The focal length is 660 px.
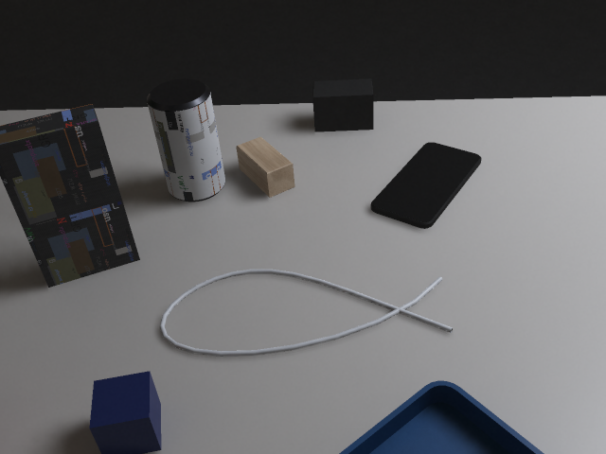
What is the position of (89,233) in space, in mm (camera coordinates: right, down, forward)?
(-203, 6, 625)

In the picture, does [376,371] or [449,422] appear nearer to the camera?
[449,422]

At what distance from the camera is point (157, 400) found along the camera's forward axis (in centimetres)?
51.5

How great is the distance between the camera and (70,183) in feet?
1.929

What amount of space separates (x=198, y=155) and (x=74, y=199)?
148 millimetres

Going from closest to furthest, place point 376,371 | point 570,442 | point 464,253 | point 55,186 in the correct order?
point 570,442, point 376,371, point 55,186, point 464,253

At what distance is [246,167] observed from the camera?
759mm

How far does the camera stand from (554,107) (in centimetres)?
84.5

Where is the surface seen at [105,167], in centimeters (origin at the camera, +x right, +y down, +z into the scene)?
(-17.8, -5.3, 59.3)

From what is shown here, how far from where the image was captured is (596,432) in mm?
483

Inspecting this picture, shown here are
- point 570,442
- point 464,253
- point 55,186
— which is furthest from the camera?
point 464,253

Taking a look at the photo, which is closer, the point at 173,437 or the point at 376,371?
the point at 173,437

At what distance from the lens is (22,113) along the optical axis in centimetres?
92.7

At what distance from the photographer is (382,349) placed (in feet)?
1.827

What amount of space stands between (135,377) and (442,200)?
1.207ft

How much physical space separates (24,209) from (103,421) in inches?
8.67

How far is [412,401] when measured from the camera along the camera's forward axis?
1.595 ft

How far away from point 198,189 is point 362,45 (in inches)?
87.83

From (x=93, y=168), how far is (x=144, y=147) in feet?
0.830

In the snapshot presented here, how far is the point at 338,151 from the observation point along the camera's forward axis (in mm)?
798

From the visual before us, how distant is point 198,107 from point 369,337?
0.290m

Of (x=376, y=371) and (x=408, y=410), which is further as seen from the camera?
(x=376, y=371)

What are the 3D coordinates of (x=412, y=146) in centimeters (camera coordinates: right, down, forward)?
(13.2, -9.8, 79.7)
